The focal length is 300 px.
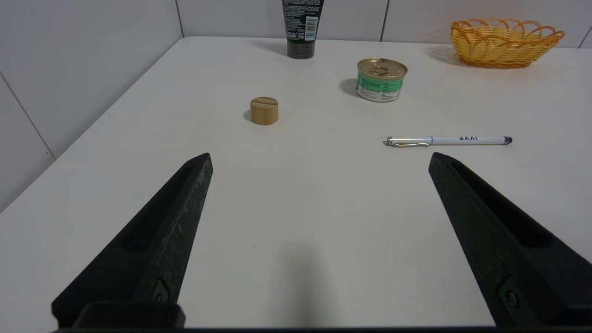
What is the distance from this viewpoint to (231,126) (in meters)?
0.342

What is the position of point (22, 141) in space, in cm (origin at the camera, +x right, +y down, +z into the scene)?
(-24.0, -2.4, 26.0)

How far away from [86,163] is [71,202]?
55 mm

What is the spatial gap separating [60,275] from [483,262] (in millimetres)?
244

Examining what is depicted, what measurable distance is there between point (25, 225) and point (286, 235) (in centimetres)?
20.3

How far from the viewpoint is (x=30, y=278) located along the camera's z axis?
0.641 feet

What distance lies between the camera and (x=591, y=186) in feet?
0.911

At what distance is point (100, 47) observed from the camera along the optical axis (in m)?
0.358

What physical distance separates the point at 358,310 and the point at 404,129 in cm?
22.6

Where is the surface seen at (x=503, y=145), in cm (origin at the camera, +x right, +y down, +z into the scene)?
(22.8, -2.5, 32.4)

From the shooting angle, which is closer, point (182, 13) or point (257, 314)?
point (257, 314)

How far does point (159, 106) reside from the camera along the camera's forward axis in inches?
14.74

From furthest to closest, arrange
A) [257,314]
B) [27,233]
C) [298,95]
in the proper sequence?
[298,95]
[27,233]
[257,314]

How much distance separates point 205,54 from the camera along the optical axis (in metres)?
0.516

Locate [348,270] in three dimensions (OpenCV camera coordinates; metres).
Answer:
(0.036, 0.070, 0.204)

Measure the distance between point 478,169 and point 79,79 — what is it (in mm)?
432

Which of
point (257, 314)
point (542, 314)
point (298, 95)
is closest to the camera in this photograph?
point (542, 314)

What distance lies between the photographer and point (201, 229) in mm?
227

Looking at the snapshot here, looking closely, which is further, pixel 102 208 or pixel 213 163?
pixel 213 163

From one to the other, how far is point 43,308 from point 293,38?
1.496 ft

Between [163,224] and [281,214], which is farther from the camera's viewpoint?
[281,214]

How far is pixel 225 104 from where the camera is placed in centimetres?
38.2

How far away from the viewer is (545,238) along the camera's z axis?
78 millimetres
